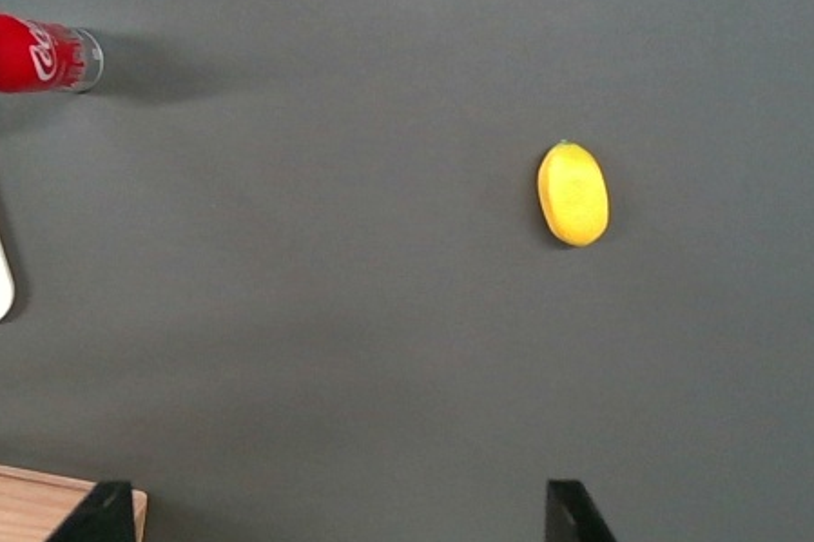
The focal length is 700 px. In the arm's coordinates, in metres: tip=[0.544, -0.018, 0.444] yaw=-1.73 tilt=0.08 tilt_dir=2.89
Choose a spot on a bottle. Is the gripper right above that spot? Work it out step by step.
Bottle: pixel (15, 53)
Where the gripper would land: (370, 207)
Offset right in the picture ~ -0.212 m
Offset up in the picture ~ 0.120 m
Picture right, in the arm's axes = (cos(yaw), sin(yaw)) = (cos(-1.73), sin(-1.73)) = (-0.159, -0.987)
Picture up, in the arm's axes = (-sin(yaw), cos(yaw)) = (0.987, -0.159)
Move = offset right * picture right + offset up * picture up = -0.212 * (-0.159, -0.987) + 0.120 * (0.987, -0.159) = (0.152, 0.190) m
New position = tip + move = (0.544, -0.018) + (0.152, 0.190) = (0.696, 0.172) m
Distance to move = sqrt(0.152**2 + 0.190**2) = 0.243 m
Lined up (within 0.02 m)? 0.243 >= 0.02, so no
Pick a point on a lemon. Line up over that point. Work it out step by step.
Lemon: pixel (575, 196)
Where the gripper would land: (370, 207)
Offset right in the picture ~ 0.162 m
Offset up in the picture ~ 0.012 m
Picture right, in the arm's axes = (cos(yaw), sin(yaw)) = (cos(-1.73), sin(-1.73)) = (-0.159, -0.987)
Picture up, in the arm's axes = (-sin(yaw), cos(yaw)) = (0.987, -0.159)
Move = offset right * picture right + offset up * picture up = 0.162 * (-0.159, -0.987) + 0.012 * (0.987, -0.159) = (-0.014, -0.162) m
New position = tip + move = (0.544, -0.018) + (-0.014, -0.162) = (0.530, -0.180) m
Distance to move = sqrt((-0.014)**2 + (-0.162)**2) = 0.163 m
Lined up before moving (within 0.02 m)? 0.163 >= 0.02, so no
